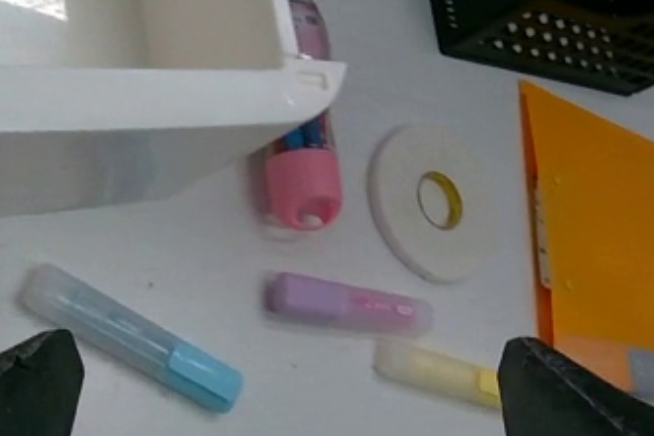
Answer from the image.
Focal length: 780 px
The left/right displacement of the tape roll @ 428,186 relative to the tool tip is eight centimetres to the right.
Looking down the gripper's axis, the fingertips are behind the tape roll @ 428,186 by thirty centimetres.
To be level with the yellow highlighter @ 414,365, the gripper must still advance eighteen centimetres.
To grasp the yellow highlighter @ 414,365, the jaws have to slide right.
